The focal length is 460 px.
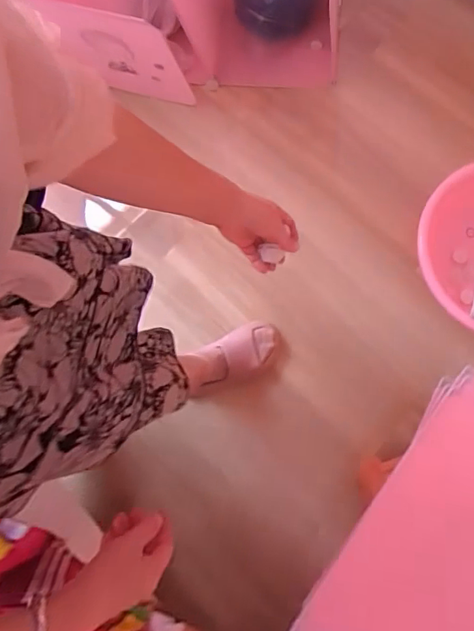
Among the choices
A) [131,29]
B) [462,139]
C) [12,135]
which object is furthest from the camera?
[462,139]

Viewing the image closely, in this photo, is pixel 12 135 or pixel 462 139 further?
pixel 462 139

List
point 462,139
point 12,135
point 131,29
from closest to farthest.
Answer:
point 12,135, point 131,29, point 462,139

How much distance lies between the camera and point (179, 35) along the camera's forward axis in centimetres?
114.1

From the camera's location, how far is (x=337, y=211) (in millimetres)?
1079

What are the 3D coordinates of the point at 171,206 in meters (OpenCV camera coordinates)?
(-0.063, -0.116, 0.474)

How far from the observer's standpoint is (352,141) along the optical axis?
3.694 feet

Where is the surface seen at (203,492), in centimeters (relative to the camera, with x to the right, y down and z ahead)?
(-4.5, 32.9, 112.2)

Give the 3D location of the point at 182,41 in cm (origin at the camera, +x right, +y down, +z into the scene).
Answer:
(-15.9, -75.7, 116.3)

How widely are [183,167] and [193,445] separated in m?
0.808

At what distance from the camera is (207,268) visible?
120.5cm

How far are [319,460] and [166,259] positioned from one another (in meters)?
0.588

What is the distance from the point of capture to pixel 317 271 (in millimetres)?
1107

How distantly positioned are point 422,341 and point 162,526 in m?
0.697

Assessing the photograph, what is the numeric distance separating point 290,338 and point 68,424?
619 millimetres

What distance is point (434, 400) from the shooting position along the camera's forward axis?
2.651 feet

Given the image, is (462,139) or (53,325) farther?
(462,139)

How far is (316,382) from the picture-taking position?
1116 millimetres

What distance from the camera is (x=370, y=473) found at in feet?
3.431

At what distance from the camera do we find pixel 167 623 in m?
0.811

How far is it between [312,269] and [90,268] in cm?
66.2

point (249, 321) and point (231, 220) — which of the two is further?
point (249, 321)

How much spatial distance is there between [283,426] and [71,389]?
637 mm
